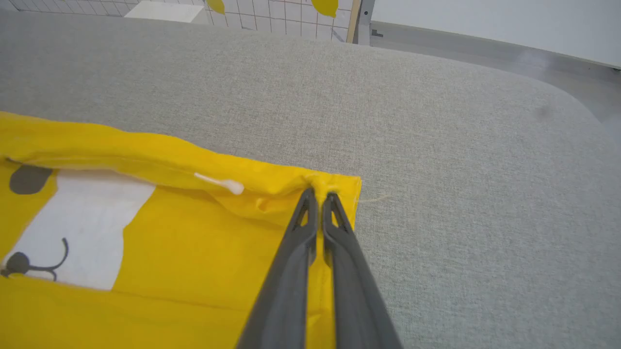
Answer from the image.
distance from camera to the point at (54,325)	122 millimeters
depth reading for the point at (479,208)	182 millimeters
the point at (250,68) vs the point at (528,309) nearer	the point at (528,309)
